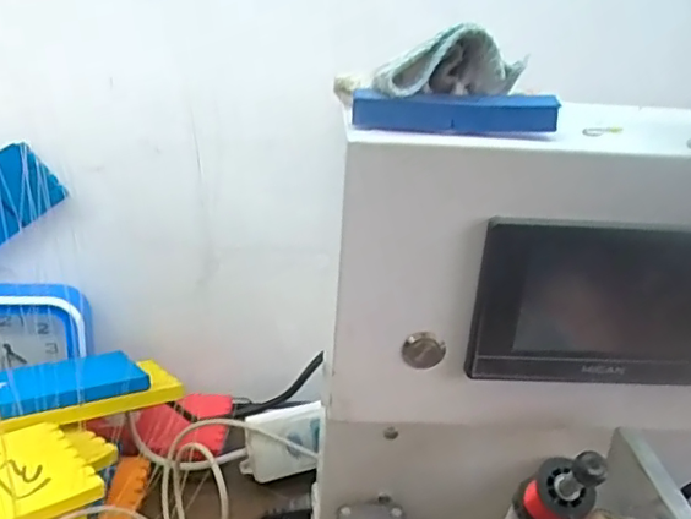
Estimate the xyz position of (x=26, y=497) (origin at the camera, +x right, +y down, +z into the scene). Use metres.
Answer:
(-0.197, 0.147, 0.423)

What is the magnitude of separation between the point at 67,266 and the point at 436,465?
368mm

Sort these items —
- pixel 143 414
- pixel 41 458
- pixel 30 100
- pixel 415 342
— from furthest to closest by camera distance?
pixel 143 414 → pixel 30 100 → pixel 41 458 → pixel 415 342

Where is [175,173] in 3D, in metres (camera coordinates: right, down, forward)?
(-0.146, -0.074, 0.590)

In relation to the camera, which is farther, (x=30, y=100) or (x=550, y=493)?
(x=30, y=100)

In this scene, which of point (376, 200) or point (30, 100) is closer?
point (376, 200)

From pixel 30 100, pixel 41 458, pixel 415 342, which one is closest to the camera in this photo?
pixel 415 342

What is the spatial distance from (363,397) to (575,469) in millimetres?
109

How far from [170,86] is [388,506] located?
1.212 feet

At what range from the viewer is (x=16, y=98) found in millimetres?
559

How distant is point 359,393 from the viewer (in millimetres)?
353

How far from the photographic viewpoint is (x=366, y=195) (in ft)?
1.007

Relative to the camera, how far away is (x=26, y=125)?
22.16 inches

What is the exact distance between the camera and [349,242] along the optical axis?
12.49 inches

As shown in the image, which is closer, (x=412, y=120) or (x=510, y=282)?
(x=412, y=120)

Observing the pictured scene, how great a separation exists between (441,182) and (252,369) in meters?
0.403

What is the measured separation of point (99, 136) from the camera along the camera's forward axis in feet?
1.879

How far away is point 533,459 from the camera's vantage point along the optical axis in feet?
1.364

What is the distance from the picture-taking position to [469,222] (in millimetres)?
314

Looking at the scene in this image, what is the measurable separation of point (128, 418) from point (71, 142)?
0.790 feet

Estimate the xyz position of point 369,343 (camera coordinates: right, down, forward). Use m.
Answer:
(0.012, 0.042, 0.341)

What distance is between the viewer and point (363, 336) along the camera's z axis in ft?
1.112

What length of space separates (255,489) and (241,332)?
146 millimetres
